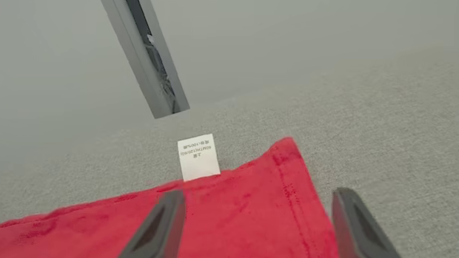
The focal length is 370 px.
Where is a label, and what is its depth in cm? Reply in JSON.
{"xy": [198, 157], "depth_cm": 24.5}
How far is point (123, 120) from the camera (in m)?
0.68
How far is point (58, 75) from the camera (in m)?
0.61
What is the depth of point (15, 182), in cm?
33.0
